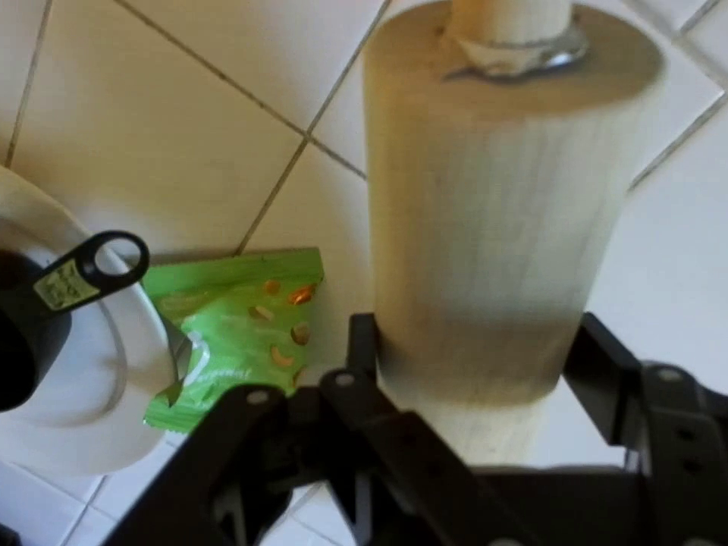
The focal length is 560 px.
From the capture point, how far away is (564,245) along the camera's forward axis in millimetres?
111

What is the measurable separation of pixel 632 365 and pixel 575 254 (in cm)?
3.5

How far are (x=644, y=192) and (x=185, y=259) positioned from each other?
20.4 cm

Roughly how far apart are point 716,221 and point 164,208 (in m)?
0.230

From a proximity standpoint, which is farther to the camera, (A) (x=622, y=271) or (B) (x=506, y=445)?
(A) (x=622, y=271)

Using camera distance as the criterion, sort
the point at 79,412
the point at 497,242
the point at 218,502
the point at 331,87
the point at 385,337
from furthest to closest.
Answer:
the point at 79,412, the point at 331,87, the point at 385,337, the point at 497,242, the point at 218,502

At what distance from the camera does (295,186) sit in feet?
0.781

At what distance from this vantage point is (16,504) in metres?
0.429

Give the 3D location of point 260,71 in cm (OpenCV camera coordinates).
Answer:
(-4.0, -7.8, 21.7)

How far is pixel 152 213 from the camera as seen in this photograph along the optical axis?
26.2 cm

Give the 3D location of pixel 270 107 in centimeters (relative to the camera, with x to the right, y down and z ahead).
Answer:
(-3.7, -6.6, 22.3)

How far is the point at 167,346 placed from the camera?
27.3cm

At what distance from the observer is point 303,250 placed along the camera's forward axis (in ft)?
0.828

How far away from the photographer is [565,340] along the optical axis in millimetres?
140

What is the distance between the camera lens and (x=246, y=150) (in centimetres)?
23.5

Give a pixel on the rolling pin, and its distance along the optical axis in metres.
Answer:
[490, 228], 0.109 metres

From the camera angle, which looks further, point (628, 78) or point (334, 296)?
point (334, 296)

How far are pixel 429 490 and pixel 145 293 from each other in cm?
21.5
